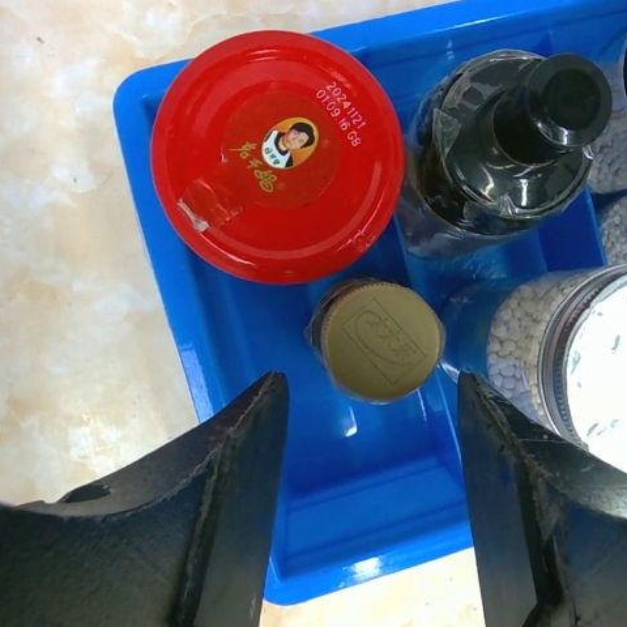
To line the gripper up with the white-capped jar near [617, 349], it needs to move 62 millimeters right.
